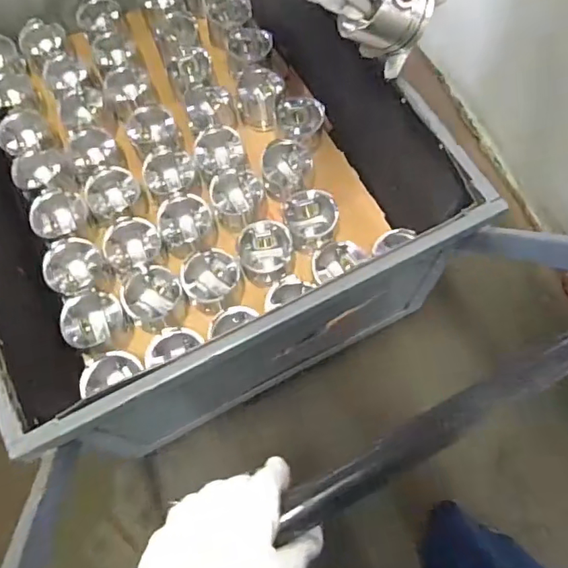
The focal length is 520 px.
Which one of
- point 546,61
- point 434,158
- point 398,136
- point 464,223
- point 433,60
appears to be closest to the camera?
point 464,223

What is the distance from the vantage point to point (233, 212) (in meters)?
1.103

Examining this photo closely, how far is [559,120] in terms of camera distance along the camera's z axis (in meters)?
1.264

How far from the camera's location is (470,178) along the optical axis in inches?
30.46

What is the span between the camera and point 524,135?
1405 mm

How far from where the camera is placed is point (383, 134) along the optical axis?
1.029 meters

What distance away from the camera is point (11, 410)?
68.2cm

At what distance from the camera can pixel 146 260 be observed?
3.654 ft

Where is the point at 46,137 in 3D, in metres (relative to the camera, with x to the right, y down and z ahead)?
(-0.542, -0.339, 1.200)

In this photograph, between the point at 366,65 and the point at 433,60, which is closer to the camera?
the point at 366,65

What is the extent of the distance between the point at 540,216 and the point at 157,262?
42.48 inches

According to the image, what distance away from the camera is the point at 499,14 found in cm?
130.7

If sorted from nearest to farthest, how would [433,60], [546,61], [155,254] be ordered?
[155,254], [546,61], [433,60]

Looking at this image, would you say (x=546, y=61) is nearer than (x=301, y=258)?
No

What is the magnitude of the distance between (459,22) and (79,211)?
1.160 meters

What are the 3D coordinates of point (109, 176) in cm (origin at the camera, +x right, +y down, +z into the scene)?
(-37.5, -23.5, 113.2)

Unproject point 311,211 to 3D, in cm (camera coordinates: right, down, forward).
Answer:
(6.0, -15.7, 110.2)

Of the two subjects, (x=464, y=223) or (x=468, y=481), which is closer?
(x=464, y=223)

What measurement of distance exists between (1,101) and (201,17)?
0.538 m

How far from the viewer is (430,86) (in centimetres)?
163.9

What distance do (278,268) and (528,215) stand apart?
2.893 feet

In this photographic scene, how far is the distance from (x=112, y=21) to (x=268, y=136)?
0.532 meters

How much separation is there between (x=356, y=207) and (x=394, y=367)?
1.473 ft
